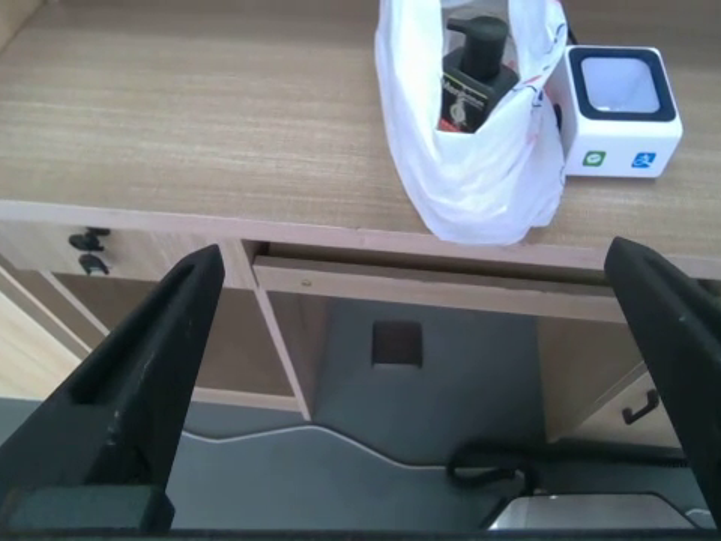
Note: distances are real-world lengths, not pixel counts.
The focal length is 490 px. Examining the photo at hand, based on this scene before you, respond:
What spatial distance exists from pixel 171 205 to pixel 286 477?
71.4cm

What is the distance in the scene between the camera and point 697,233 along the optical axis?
43.5 centimetres

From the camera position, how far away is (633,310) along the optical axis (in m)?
0.11

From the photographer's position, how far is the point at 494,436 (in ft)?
3.31

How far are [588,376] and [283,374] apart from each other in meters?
0.56

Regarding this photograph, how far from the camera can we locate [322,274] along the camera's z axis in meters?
0.52

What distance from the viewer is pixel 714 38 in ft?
2.03

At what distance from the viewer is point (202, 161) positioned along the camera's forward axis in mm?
463

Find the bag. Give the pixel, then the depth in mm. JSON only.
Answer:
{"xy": [472, 142], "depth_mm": 311}

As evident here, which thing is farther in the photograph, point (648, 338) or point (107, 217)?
point (107, 217)

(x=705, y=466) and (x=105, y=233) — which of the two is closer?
(x=705, y=466)

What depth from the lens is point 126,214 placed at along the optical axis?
43.3 centimetres

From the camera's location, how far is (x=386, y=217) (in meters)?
0.43

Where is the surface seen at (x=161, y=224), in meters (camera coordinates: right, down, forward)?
(-0.182, -0.042, 0.442)

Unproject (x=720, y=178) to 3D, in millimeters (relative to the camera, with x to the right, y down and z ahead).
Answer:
(356, -92, 474)

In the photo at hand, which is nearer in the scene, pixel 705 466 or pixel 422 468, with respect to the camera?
pixel 705 466

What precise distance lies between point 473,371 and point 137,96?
2.831ft

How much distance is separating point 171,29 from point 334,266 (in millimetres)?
353
